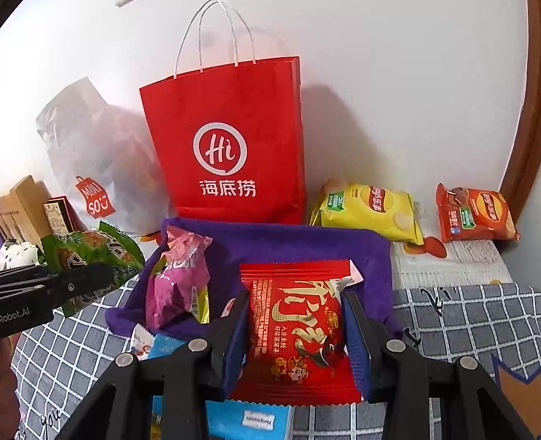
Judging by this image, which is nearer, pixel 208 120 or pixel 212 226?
pixel 208 120

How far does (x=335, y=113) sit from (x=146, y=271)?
399 mm

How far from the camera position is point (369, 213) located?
1.259 feet

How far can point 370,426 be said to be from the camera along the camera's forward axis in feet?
0.572

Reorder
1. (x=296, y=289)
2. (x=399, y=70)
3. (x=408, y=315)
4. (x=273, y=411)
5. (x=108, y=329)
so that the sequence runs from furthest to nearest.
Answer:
(x=399, y=70) → (x=108, y=329) → (x=408, y=315) → (x=273, y=411) → (x=296, y=289)

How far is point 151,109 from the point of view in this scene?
0.319 m

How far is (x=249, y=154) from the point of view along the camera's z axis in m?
0.343

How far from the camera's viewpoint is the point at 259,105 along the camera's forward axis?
29.4 cm

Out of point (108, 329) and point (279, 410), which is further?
point (108, 329)

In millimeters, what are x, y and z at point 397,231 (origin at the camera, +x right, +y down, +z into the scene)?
(201, 17, 363)

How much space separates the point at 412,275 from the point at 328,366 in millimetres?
301

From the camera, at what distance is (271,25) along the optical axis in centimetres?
32.5

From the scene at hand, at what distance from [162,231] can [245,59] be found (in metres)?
0.329

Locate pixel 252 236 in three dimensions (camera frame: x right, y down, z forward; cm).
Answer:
(-2.9, 2.6, 39.6)

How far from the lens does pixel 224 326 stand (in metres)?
0.088

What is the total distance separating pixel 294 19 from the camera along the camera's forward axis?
31.3 centimetres

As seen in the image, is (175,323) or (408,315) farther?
(175,323)

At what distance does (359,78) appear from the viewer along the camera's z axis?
0.356 meters

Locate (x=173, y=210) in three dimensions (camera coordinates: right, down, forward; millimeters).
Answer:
(-189, -20, 466)

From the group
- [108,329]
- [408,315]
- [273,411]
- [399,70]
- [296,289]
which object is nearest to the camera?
[296,289]

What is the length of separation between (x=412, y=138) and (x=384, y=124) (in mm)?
64

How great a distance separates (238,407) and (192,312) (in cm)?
14.5

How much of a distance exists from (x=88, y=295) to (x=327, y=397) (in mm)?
165
